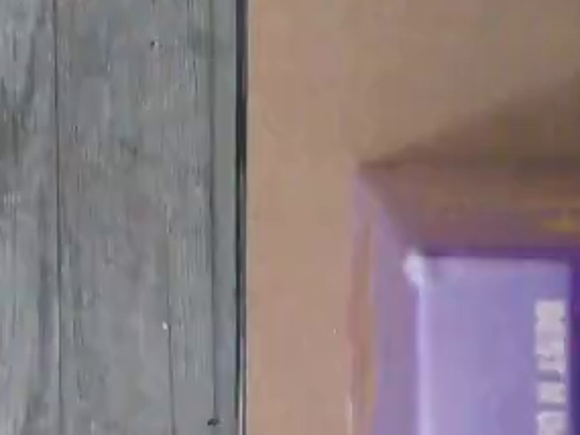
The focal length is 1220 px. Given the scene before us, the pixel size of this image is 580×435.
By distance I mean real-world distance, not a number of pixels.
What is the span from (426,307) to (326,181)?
0.201 m

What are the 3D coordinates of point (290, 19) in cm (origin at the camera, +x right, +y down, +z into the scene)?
(0.0, -4.9, 29.9)

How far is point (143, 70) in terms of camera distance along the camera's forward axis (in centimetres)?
37.0

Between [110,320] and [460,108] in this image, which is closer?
[460,108]

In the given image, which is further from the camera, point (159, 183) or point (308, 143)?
point (159, 183)

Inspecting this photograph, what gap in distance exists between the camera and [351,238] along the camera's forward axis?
11.89 inches

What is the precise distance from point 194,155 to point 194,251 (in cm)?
2.9

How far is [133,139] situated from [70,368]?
0.073 m

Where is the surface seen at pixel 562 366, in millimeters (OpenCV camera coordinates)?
(22, 12, 100)

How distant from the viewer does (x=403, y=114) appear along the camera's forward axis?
299mm

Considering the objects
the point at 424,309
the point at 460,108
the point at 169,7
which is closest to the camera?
the point at 424,309

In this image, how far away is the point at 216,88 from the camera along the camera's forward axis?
1.215 feet

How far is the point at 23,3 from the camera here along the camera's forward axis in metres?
0.369

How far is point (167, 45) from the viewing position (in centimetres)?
37.0

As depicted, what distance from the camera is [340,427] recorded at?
0.306 meters

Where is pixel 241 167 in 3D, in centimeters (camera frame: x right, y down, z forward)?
(-1.2, -1.3, 31.0)

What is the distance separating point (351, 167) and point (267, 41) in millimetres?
37

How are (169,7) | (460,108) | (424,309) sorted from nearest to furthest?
(424,309) → (460,108) → (169,7)

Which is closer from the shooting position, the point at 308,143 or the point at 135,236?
the point at 308,143

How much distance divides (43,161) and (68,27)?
0.041 m

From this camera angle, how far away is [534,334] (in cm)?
10.0

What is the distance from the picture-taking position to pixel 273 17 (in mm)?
299

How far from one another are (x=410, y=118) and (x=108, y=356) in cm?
13.4
